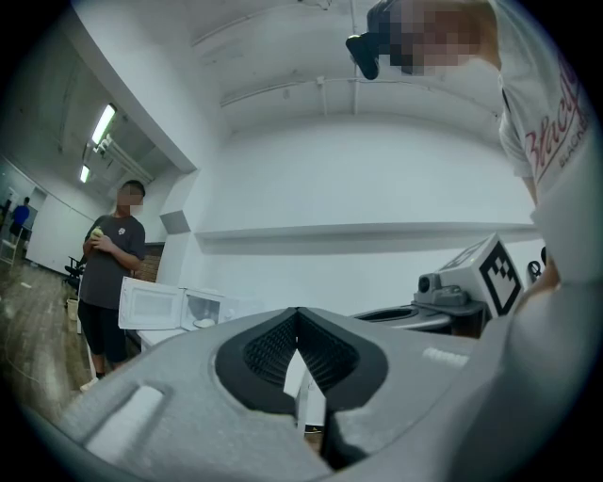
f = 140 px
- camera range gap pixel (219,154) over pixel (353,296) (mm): 660
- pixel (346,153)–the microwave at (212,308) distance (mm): 1676
